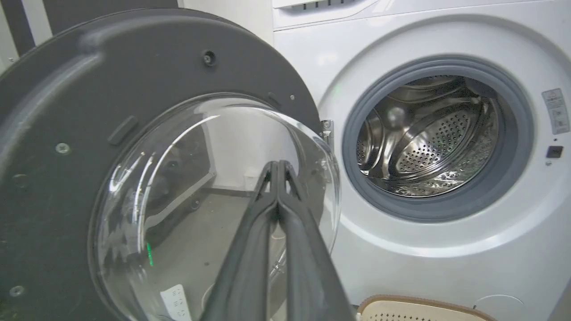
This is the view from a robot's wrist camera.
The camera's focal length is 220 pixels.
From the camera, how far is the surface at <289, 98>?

Approximately 31.6 centimeters.

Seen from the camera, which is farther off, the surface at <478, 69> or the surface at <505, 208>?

The surface at <505, 208>.

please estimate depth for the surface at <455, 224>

Approximately 45.5 centimeters.

